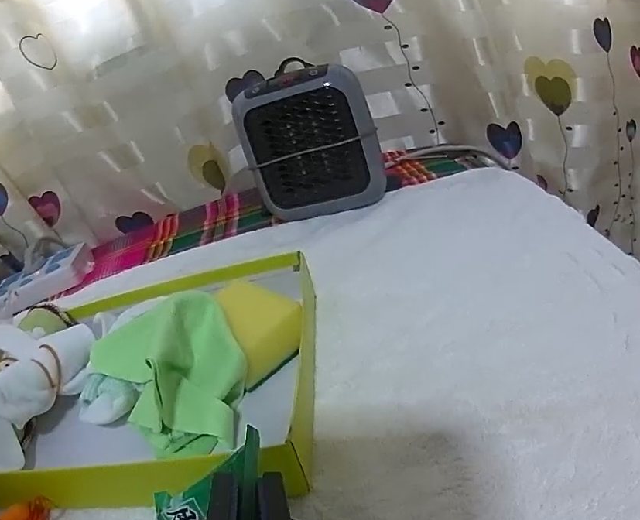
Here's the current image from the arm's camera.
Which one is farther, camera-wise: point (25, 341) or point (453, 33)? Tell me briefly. Point (453, 33) sits farther back.
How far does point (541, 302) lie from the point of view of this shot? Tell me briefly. It's 24.9 centimetres away.
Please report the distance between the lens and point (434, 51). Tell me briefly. Point (434, 51) sits about 50.2 centimetres away.
